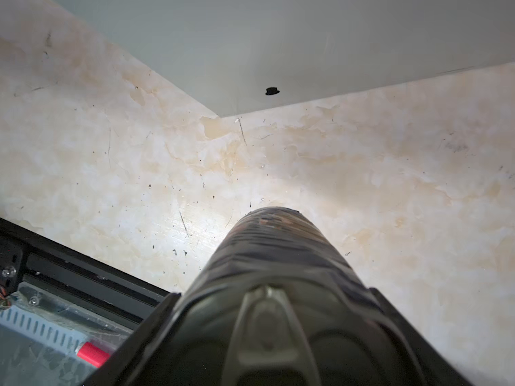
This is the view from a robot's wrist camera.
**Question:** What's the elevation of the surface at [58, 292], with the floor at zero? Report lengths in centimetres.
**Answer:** 0.0

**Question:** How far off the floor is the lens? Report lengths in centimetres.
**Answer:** 29.4

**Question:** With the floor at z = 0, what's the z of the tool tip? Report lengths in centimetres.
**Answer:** 20.2

